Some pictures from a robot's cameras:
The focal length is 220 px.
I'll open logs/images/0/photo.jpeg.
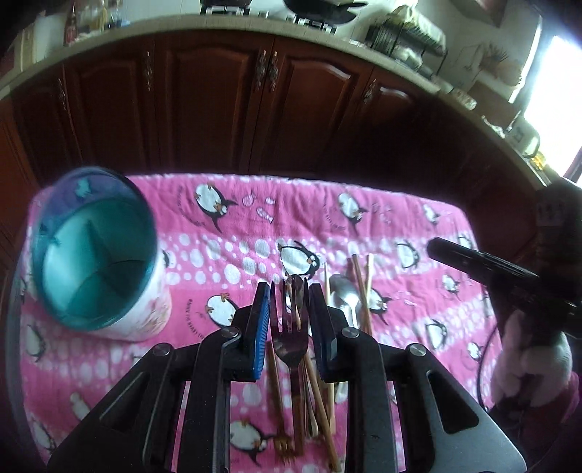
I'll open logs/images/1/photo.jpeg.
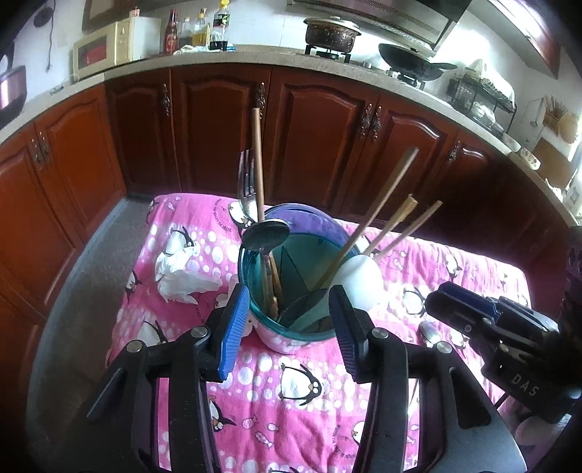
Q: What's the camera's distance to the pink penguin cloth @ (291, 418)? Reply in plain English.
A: Estimated at 0.192 m.
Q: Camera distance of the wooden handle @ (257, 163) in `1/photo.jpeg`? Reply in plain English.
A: About 0.162 m from the camera.
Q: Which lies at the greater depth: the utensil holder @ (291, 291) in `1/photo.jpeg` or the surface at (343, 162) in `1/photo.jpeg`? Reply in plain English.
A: The surface at (343, 162) in `1/photo.jpeg`, by depth.
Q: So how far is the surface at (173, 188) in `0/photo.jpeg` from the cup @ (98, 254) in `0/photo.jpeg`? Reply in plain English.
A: Roughly 0.131 m in a straight line.
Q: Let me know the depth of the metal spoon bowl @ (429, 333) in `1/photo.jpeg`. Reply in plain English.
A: The metal spoon bowl @ (429, 333) in `1/photo.jpeg` sits about 0.279 m away.
